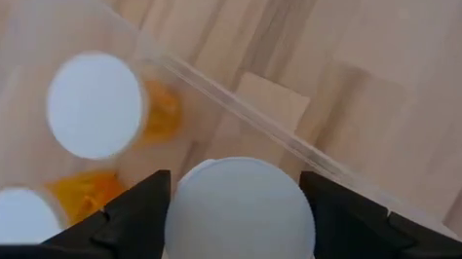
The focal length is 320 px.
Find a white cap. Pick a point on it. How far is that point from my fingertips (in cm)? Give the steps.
Where the fingertips would meet: at (239, 189), depth ≈ 11.0 cm
White cap: at (241, 232), depth ≈ 8.8 cm
Ahead = object depth - fingertip depth = 8.8 - 11.0 = -2.2 cm
Right of the fingertips ≈ -0.1 cm
Down from the fingertips ≈ 0.8 cm
Total distance = √(ahead² + right² + down²) = √((-2.2)² + (-0.1)² + 0.8²) = 2.3 cm
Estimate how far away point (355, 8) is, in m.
0.17
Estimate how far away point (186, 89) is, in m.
0.19
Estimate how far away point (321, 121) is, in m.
0.18
